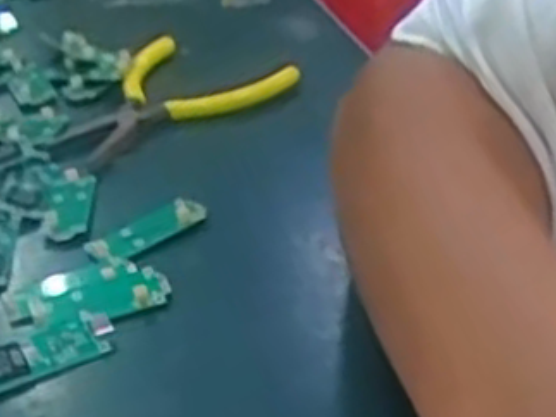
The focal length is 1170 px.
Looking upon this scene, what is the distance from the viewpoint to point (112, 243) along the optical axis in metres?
0.47

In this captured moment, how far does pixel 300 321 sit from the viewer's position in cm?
43.2

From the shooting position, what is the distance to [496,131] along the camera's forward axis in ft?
1.14

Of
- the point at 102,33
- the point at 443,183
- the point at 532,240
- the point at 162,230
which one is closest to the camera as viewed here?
the point at 532,240

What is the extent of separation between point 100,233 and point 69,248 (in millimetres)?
14

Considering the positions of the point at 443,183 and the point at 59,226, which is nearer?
the point at 443,183

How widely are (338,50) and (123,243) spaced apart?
0.20 m

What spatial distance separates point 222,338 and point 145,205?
88 millimetres

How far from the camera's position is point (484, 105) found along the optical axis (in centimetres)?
35.6

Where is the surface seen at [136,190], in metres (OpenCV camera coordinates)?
(-0.060, -0.008, 0.500)

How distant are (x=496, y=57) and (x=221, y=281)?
144 mm

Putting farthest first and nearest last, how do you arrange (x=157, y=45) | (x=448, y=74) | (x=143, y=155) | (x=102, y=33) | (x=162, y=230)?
(x=102, y=33) → (x=157, y=45) → (x=143, y=155) → (x=162, y=230) → (x=448, y=74)

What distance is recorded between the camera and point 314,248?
45.6cm

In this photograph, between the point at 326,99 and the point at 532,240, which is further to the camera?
the point at 326,99

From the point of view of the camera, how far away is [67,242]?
47.3 centimetres

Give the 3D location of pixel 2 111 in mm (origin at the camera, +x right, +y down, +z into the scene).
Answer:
(-135, -48, 574)

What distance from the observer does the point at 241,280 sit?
1.457ft

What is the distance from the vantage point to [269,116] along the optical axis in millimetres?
564

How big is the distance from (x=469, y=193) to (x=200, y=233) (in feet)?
0.54

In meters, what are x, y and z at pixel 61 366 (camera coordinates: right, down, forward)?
(-0.076, 0.055, 0.405)

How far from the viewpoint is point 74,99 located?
585mm

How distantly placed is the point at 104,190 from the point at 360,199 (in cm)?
18.1

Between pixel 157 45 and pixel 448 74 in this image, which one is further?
pixel 157 45
